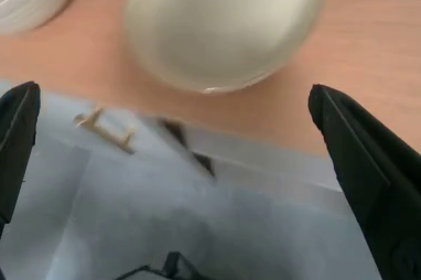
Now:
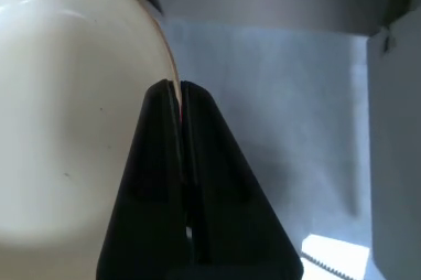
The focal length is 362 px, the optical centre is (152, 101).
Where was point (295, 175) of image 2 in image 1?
out of view
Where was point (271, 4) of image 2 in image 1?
[312, 189]
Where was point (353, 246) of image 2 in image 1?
out of view
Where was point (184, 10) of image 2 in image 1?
[237, 179]
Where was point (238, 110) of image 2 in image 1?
[274, 274]
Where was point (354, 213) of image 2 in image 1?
out of view
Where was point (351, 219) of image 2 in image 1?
out of view
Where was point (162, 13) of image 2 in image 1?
[217, 178]
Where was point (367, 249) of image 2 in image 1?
out of view
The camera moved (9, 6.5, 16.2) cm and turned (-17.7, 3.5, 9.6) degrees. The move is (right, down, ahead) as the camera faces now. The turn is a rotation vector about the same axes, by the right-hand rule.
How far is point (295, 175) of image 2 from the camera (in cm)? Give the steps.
Match in image 1: out of view, so can't triangulate
Depth by eye ≈ 78.9 cm
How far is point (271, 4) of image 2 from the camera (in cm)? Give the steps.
Match in image 1: (312, 189)
Lens distortion: small
Corrected for the turn = (312, 189) rotated by (17.7, -3.5, -9.6) degrees = (287, 50)
Shift in y = 50 - 4 = 46 px
Pixels from centre = 50 - 101 = -51 px
Depth = (focal length × move down - pixels from centre × move ahead) / shift = (362 × 6.5 - (-51) × 16.2) / 46 = (2353 - (-826.2)) / 46 = 3179.2 / 46 = 69.1 cm
